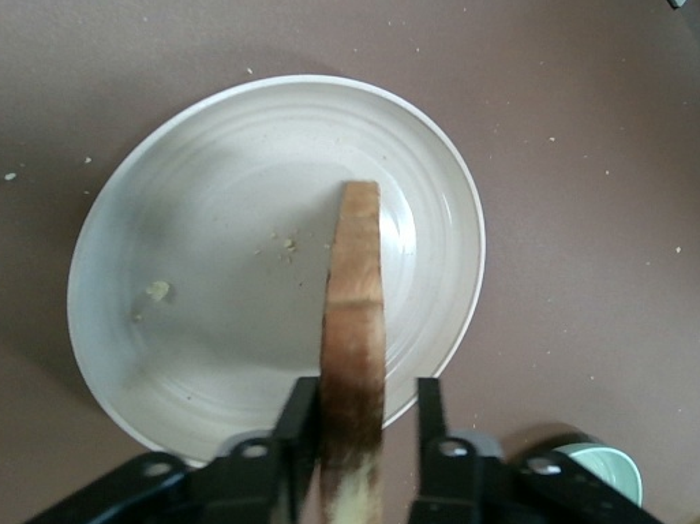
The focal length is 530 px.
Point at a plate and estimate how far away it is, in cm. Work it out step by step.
Pixel: (201, 257)
Edge pixels: (68, 306), (482, 218)
Span in the image = √((482 - 68)² + (306 - 218)²) = 423 px
Actual span ≈ 20.3 cm
Distance from the camera = focal length × actual span / span in the image = 530 × 20.3 / 423 = 25.4 cm
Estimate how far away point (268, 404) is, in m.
0.277
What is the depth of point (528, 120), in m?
0.324
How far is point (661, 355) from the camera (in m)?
0.465
